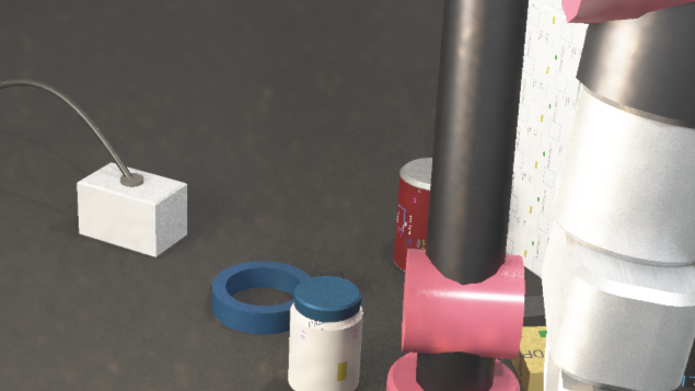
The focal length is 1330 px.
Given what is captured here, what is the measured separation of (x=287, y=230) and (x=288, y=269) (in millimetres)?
134

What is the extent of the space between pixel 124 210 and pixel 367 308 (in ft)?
0.92

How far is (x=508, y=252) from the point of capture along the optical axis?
57.19 inches

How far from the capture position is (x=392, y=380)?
3.814 feet

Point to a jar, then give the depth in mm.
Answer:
(325, 338), 1153 mm

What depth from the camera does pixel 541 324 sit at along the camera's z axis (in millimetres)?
1297

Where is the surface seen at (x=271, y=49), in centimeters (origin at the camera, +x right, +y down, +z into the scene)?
(-11.4, -21.9, 200.1)

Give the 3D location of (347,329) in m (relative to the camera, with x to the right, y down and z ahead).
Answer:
(0.000, 0.116, 1.155)

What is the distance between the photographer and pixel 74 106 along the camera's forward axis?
1433 millimetres

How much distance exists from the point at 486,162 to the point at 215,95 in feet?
2.70

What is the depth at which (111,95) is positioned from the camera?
1.81 metres

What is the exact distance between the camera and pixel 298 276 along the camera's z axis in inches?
52.75

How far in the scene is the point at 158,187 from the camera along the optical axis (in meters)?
1.41

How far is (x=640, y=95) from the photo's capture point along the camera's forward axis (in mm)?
456
